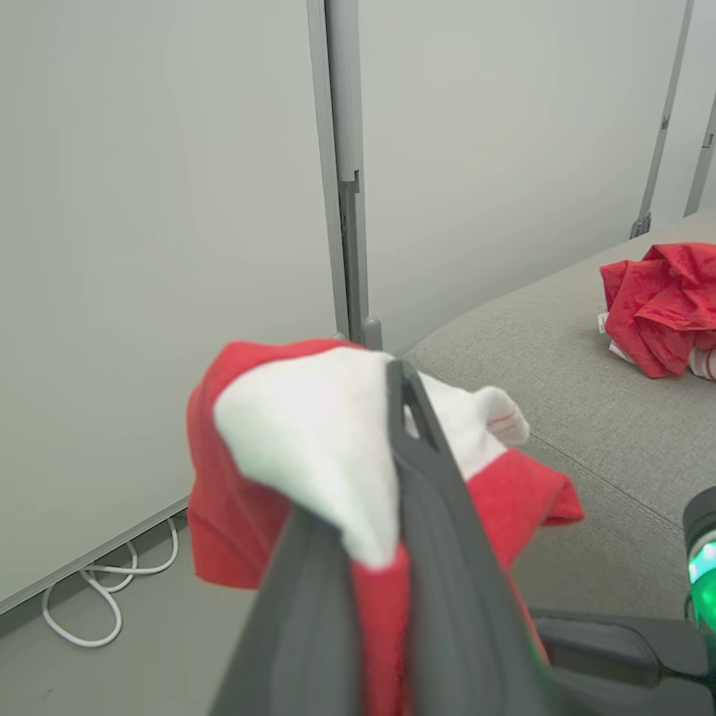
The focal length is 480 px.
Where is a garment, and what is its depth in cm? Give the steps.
Position in the image: (701, 301)
Edge pixels: (692, 369), (706, 244)
Apparent size = √((706 − 692)² + (369 − 244)²) = 126 px
Actual size ≈ 12.1 cm
Distance = focal length × actual size ÷ apparent size = 480 × 12.1 ÷ 126 = 46.1 cm
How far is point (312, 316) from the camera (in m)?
0.773
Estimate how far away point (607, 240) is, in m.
1.378
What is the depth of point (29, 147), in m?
0.455
